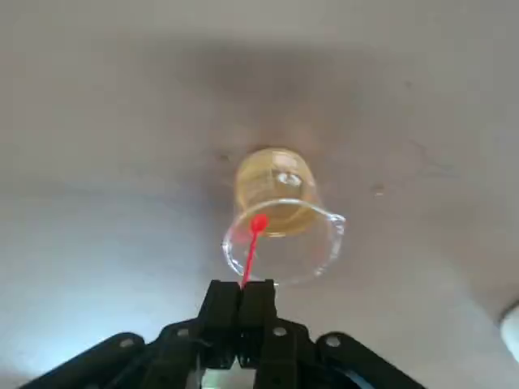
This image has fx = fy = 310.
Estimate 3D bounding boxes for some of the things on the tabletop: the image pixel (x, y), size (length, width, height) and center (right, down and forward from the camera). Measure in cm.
- clear plastic beaker: [300, 238], [8.0, 7.7, 9.2], [1.7, 1.1, 25.2] cm

